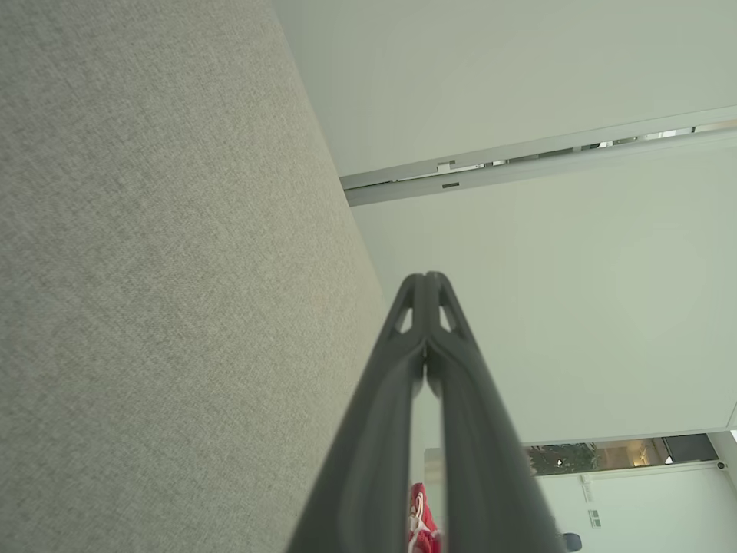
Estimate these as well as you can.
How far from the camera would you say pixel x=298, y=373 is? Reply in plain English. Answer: 11.5 inches from the camera.
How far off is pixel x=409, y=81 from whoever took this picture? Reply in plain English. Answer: It's 25.3 inches away.
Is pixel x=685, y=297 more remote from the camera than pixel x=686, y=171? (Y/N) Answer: Y.
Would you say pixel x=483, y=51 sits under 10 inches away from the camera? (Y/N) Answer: N.
